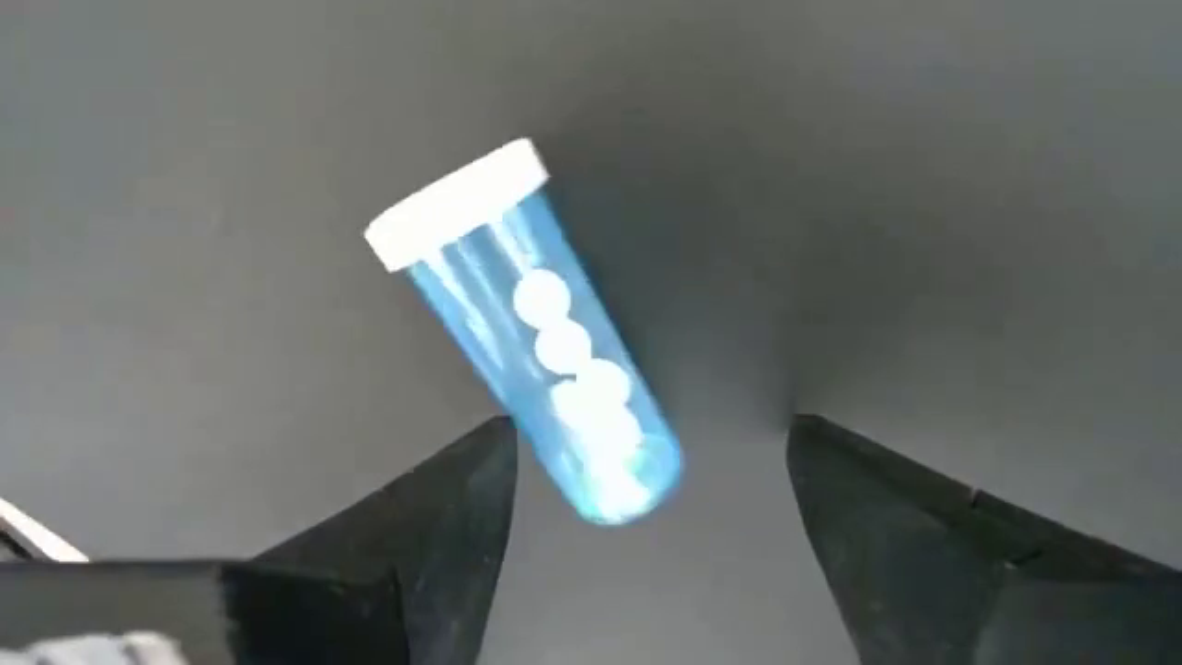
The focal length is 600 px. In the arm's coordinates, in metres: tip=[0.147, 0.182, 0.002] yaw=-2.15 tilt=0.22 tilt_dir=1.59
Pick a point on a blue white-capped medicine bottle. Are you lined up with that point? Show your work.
Blue white-capped medicine bottle: at (538, 342)
Spot straight below the gripper: (651, 436)
Gap right in the image ≈ -0.018 m
Gap up in the image ≈ 0.023 m
Image right, in the arm's axes = (cos(yaw), sin(yaw)) = (cos(-2.15), sin(-2.15)) = (-0.547, -0.837)
Image up, in the arm's axes = (-sin(yaw), cos(yaw)) = (0.837, -0.547)
Move = gap right × image right + gap up × image up = -0.018 × (-0.547, -0.837) + 0.023 × (0.837, -0.547) = (0.029, 0.002) m
Goal = tip + move = (0.147, 0.182) + (0.029, 0.002) = (0.176, 0.184) m
Length of the move = √(0.029² + 0.002²) = 0.029 m
Lined up (within 0.02 m)? 0.029 ≥ 0.02, so no
